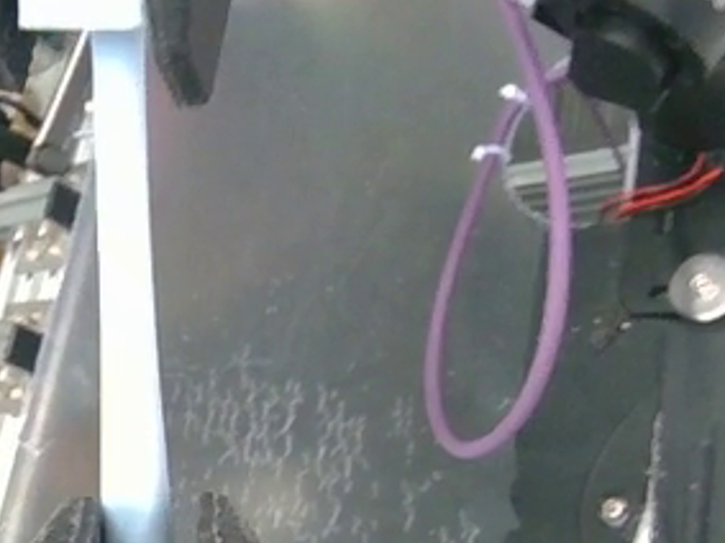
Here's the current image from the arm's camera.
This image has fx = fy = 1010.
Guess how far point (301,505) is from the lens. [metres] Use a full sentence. The camera is separated from point (301,505) by 0.519 m.
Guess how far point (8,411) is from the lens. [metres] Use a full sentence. The camera is separated from point (8,411) by 0.709 m.
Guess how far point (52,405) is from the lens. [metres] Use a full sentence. The camera is separated from point (52,405) by 0.680 m.
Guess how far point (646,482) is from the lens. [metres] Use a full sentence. The camera is separated from point (646,482) by 0.428 m.
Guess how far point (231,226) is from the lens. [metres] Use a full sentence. The camera is separated from point (231,226) by 0.644 m.
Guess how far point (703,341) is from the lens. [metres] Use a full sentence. The camera is separated from point (703,341) by 0.443 m.
